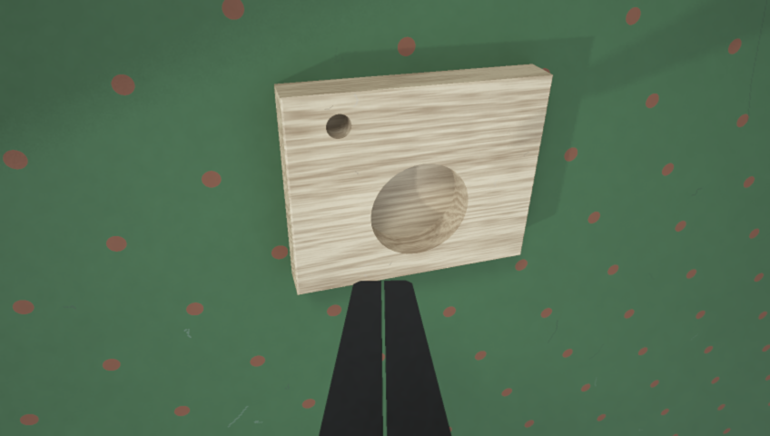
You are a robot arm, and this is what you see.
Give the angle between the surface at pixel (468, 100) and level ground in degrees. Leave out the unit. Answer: 0
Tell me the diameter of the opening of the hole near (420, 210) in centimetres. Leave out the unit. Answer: 3
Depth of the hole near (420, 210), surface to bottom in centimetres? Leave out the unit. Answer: 1
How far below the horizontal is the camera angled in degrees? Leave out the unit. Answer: 54
